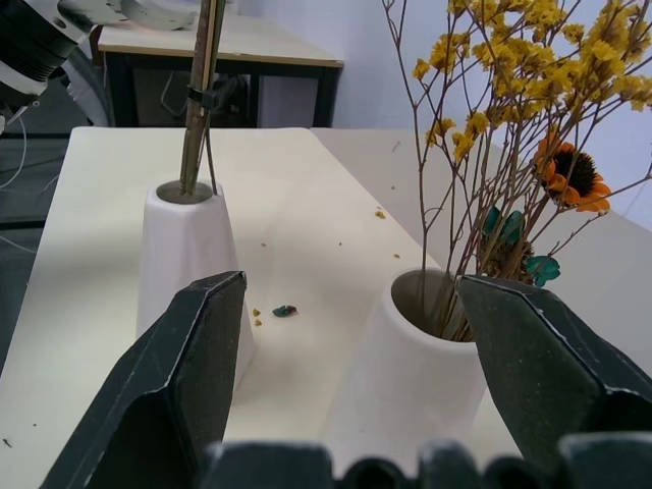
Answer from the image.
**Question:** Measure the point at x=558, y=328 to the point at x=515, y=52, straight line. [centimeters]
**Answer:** 12.5 centimeters

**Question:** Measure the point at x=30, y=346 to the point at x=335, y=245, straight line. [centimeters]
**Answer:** 31.0 centimeters

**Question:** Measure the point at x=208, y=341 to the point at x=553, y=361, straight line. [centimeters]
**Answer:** 5.9 centimeters

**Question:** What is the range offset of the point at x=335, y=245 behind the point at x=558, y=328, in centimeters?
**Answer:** 41.7 centimeters

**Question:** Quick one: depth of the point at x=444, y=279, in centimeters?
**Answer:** 20.4 centimeters

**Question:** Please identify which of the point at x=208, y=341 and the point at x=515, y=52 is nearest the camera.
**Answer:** the point at x=208, y=341

